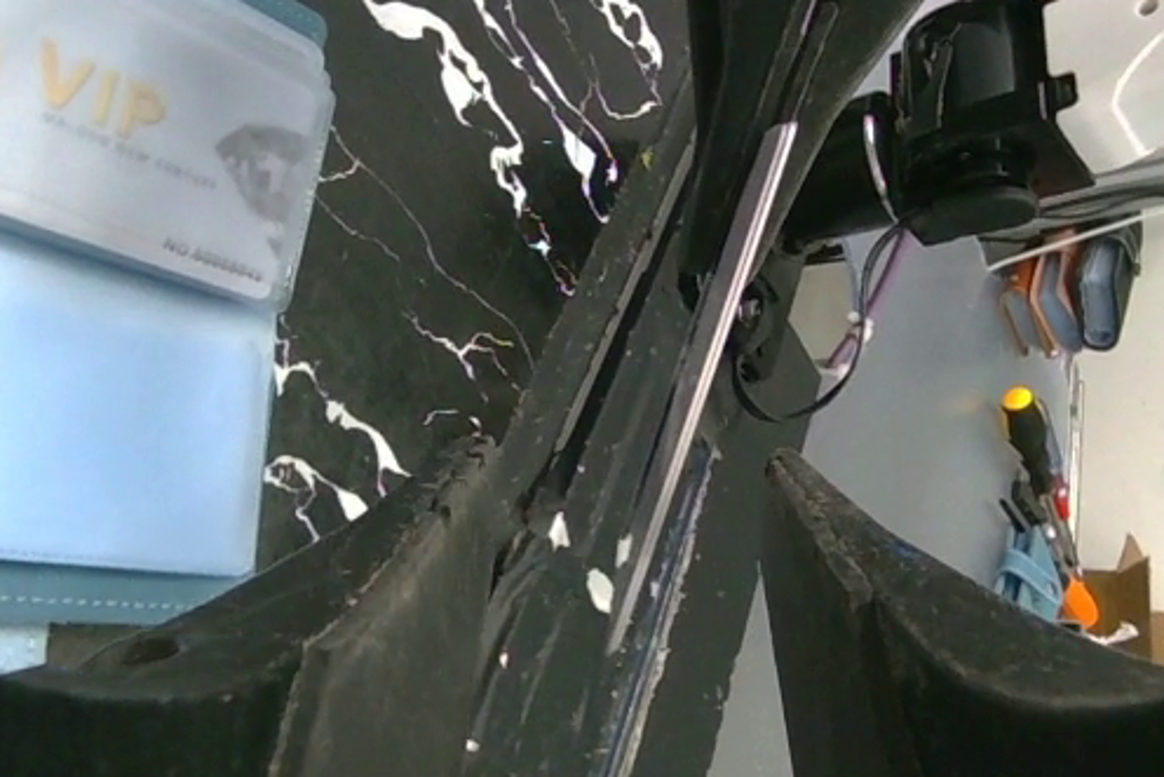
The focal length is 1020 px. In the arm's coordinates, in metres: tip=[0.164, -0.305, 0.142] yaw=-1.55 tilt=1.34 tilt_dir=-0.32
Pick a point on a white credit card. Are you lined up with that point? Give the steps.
White credit card: pixel (80, 95)
Spot straight below the gripper: (170, 511)
Error right in the image: about -0.036 m
Error up in the image: about 0.080 m
Image right, in the arm's axes = (cos(yaw), sin(yaw)) = (cos(-1.55), sin(-1.55)) = (0.021, -1.000)
Image up, in the arm's axes = (-sin(yaw), cos(yaw)) = (1.000, 0.021)
Move = error right * image right + error up * image up = -0.036 * (0.021, -1.000) + 0.080 * (1.000, 0.021) = (0.079, 0.038) m
Goal = tip + move = (0.164, -0.305) + (0.079, 0.038) = (0.243, -0.267) m
Length of the move = sqrt(0.079^2 + 0.038^2) = 0.088 m
Lined up (within 0.02 m)? 0.088 >= 0.02, so no
